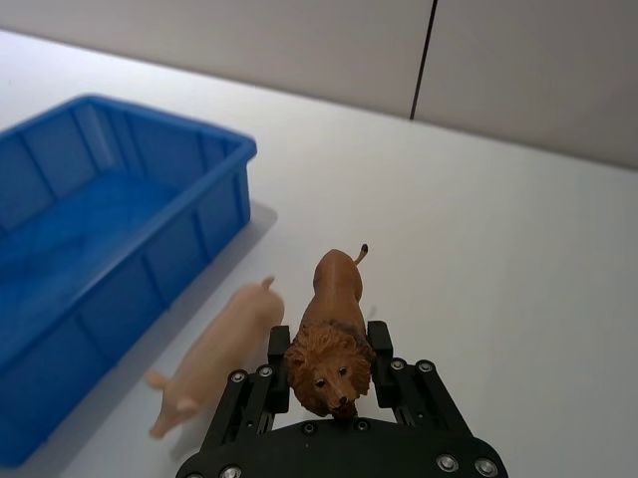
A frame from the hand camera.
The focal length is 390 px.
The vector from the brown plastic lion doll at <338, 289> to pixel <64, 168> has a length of 291mm.
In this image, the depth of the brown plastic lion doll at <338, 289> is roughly 168mm.
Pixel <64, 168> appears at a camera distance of 333mm.
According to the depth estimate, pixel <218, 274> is 291mm from the camera.
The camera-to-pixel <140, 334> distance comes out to 248mm.
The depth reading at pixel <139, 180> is 365mm.
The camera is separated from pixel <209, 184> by 253mm.
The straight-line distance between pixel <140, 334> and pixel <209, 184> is 105mm.
